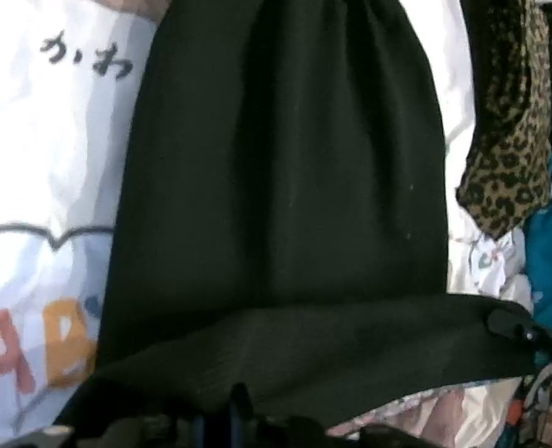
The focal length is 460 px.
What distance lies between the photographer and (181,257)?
0.712 feet

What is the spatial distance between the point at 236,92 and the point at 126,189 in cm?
8.1

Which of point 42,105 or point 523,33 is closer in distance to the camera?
point 42,105

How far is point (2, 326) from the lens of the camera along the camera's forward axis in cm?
16.8

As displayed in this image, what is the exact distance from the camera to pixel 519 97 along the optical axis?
44.3 cm

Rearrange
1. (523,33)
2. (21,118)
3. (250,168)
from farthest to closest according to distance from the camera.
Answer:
(523,33)
(250,168)
(21,118)

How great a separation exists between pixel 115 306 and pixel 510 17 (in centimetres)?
53.0

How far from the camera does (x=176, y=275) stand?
21.4cm

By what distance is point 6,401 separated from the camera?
6.43 inches

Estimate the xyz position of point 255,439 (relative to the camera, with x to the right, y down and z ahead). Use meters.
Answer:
(-0.004, 0.047, 0.092)

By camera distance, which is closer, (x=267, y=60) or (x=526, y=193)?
(x=267, y=60)

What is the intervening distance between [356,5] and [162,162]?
17.6cm

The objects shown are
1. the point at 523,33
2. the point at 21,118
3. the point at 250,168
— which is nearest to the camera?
the point at 21,118

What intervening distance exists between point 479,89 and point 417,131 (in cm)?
21.3

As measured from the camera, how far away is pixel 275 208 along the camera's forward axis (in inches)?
9.66

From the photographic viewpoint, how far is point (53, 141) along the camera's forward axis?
0.616 feet

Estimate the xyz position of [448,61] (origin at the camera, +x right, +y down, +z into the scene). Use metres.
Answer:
(0.184, -0.174, 0.437)

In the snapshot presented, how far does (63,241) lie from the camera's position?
192 mm

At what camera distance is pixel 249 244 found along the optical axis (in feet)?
0.797

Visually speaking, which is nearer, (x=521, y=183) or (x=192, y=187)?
(x=192, y=187)

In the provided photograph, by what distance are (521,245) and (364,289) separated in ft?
1.428

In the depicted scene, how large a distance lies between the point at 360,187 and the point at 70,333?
208 millimetres

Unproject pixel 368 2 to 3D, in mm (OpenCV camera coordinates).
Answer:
(66, -151, 281)
